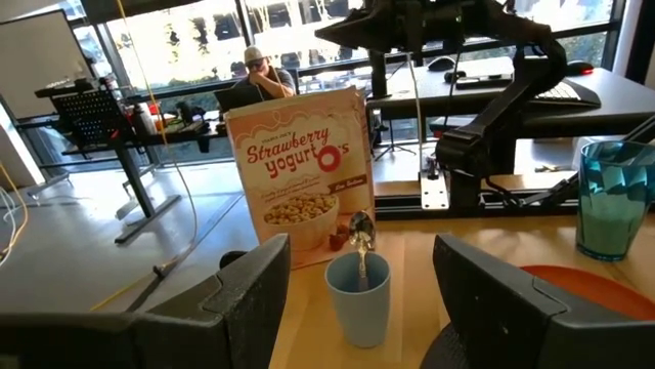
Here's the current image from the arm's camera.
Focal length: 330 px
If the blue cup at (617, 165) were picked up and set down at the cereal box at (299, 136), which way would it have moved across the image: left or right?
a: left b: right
a
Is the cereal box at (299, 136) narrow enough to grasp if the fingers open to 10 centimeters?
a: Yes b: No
b
